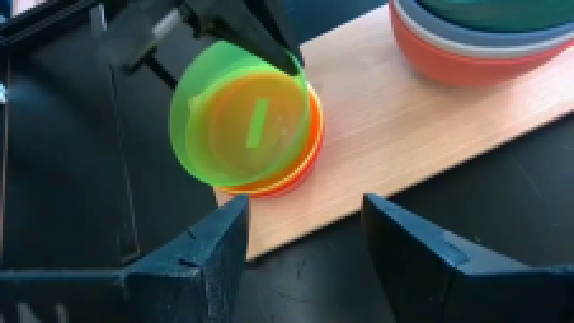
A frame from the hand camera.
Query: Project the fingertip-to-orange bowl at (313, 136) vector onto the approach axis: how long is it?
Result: Approximately 131 mm.
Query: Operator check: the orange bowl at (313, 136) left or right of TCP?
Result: Right, no doubt.
